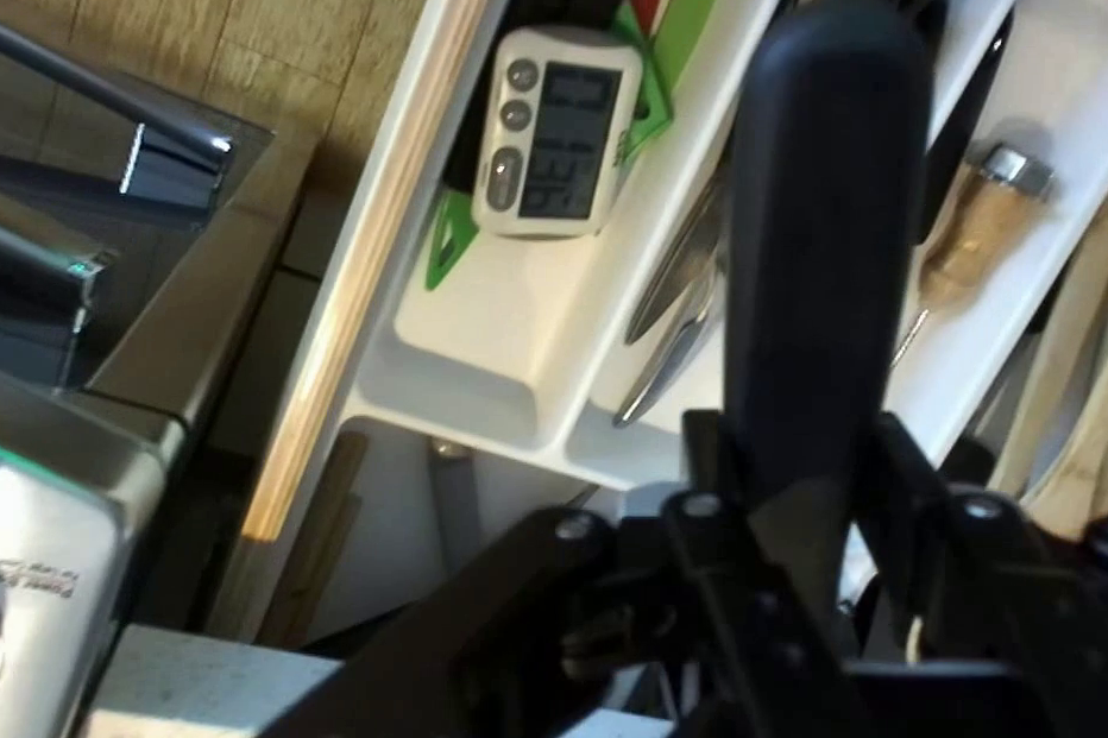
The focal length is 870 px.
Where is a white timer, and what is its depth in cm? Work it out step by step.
Location: (566, 80)
Opposite edges: (541, 238), (574, 27)
Size in pixels = √((574 - 541)² + (238 - 27)²) = 214 px
Physical size ≈ 8.4 cm
Depth = focal length · physical size / size in pixels = 870 · 8.4 / 214 = 34.1 cm
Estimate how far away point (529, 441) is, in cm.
38.5
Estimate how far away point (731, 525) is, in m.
0.121
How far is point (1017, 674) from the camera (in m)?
0.089
